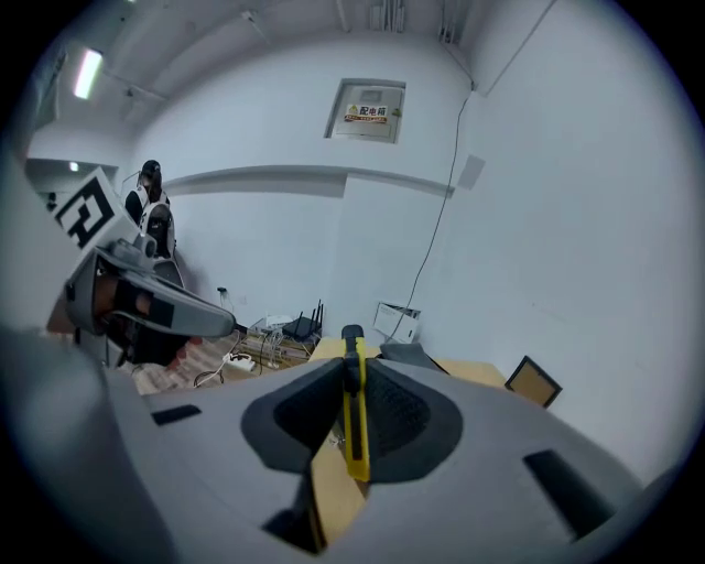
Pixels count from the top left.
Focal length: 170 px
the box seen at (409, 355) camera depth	340 mm
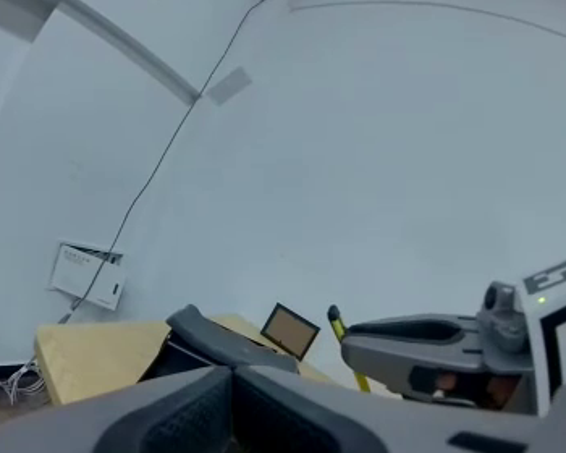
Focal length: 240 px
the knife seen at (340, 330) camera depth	195 mm
